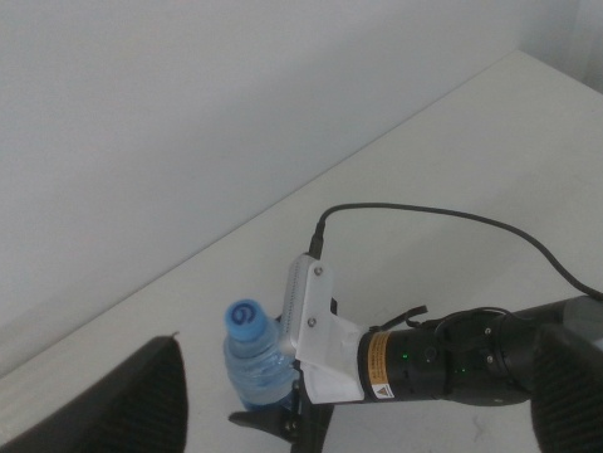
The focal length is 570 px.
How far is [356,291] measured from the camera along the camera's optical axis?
65.7 centimetres

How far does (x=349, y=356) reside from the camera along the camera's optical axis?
0.452m

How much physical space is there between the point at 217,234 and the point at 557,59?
0.665 meters

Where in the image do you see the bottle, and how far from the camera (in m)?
[253,352], 0.442 m

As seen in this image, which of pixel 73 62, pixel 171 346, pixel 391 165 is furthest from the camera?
pixel 391 165

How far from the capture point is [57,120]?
0.512 m

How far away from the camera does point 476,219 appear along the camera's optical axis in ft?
2.245

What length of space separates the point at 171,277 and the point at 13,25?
1.117ft

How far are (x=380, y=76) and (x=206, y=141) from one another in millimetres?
251

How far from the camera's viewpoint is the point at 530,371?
0.373m

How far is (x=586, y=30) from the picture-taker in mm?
907

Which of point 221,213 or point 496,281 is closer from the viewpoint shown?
point 496,281

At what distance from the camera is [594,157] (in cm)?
70.8

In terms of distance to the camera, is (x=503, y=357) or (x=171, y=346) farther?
(x=503, y=357)

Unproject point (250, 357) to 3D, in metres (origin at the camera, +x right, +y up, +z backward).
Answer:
(-0.039, -0.102, -0.444)

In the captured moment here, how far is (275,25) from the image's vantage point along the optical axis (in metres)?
0.596

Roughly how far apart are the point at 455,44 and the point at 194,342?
0.528 m

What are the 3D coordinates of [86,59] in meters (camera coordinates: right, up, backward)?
(-0.181, 0.140, -0.495)
